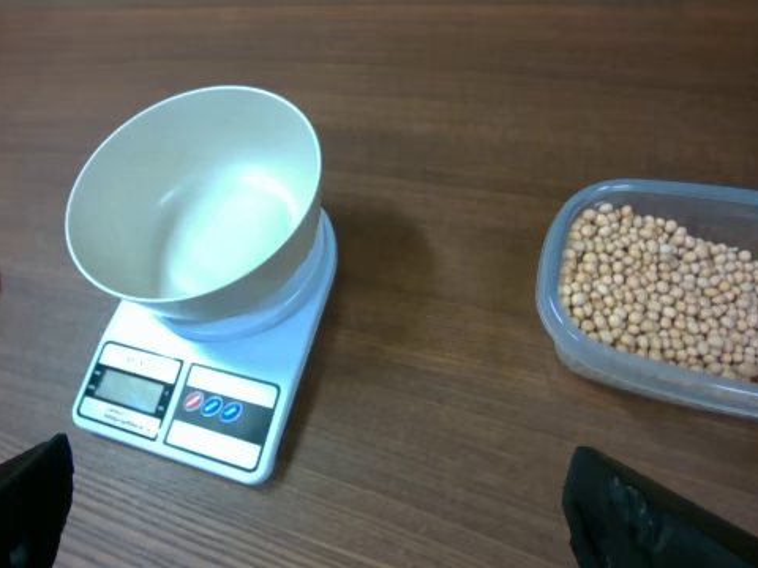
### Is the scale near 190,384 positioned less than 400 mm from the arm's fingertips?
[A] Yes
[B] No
A

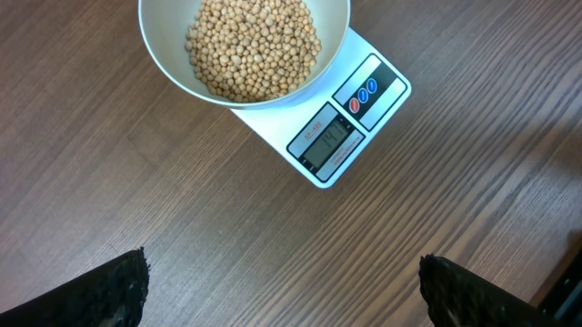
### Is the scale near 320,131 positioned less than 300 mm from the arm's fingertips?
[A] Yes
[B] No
A

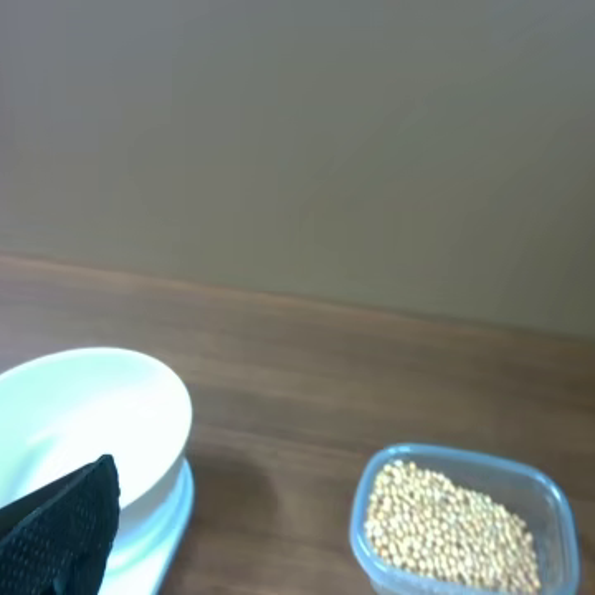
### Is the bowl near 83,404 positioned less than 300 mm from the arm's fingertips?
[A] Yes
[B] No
B

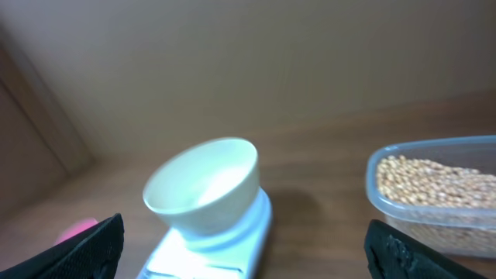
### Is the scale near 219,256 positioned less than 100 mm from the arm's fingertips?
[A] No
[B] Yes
A

